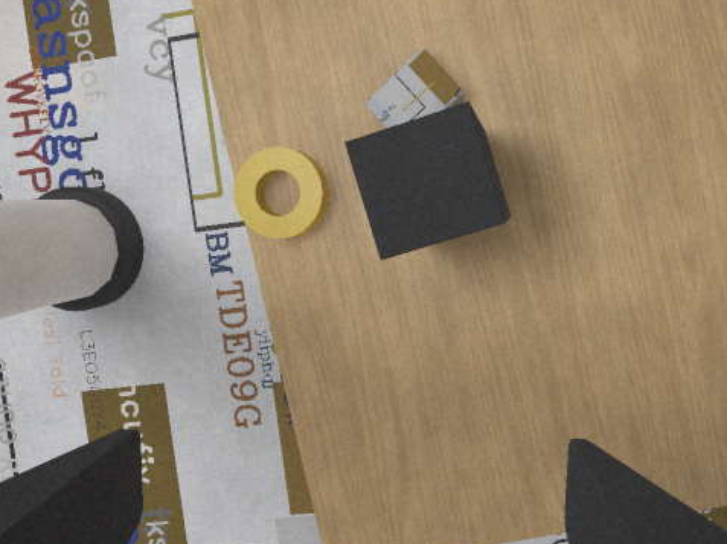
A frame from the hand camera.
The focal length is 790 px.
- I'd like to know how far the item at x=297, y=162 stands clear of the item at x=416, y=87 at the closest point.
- About 54 mm.
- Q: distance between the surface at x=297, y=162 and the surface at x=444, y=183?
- About 187 mm.
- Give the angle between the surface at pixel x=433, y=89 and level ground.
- About 0°.
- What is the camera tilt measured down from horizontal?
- About 77°.
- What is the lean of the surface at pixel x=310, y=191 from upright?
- About 90°.
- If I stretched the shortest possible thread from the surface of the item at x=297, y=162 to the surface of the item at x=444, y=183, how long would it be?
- About 52 mm.
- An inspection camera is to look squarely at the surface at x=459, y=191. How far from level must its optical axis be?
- About 90°.
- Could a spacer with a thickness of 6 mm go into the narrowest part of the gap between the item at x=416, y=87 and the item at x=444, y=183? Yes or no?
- No.
